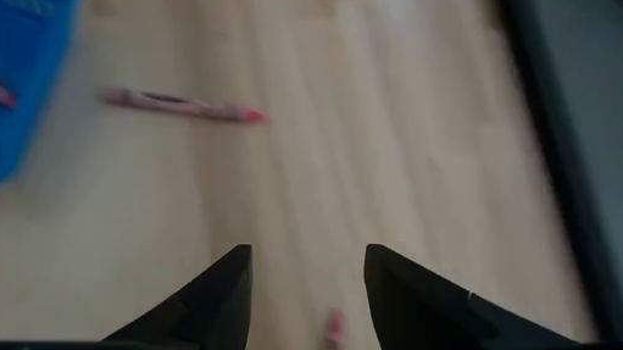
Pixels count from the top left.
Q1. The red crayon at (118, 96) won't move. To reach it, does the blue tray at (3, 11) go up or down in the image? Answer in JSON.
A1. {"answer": "down"}

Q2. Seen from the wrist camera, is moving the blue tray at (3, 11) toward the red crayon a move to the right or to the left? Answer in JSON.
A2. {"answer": "right"}

